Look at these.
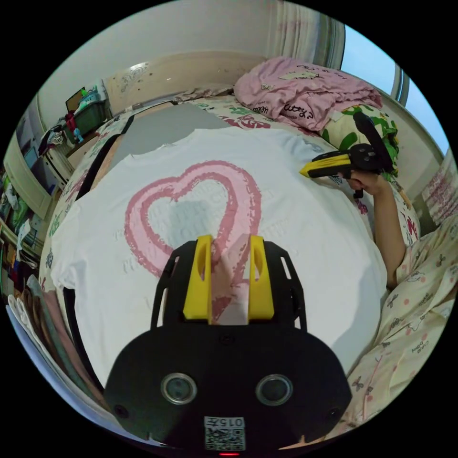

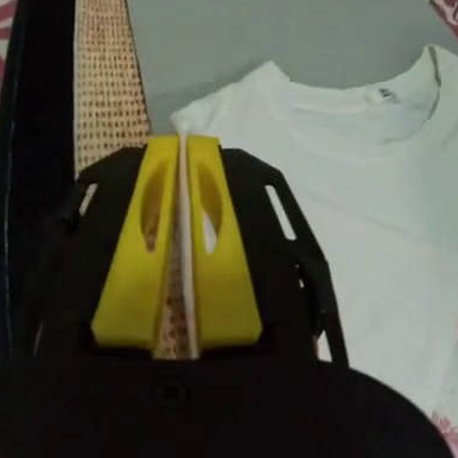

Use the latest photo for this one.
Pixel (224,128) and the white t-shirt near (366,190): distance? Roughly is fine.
Roughly 120 mm.
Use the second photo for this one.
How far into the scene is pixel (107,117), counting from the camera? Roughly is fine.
Its depth is about 219 mm.
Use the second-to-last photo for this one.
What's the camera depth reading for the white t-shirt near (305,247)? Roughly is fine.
187 mm or so.
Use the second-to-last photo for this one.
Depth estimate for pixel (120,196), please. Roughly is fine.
231 mm or so.
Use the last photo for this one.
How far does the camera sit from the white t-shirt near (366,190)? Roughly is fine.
251 mm from the camera.
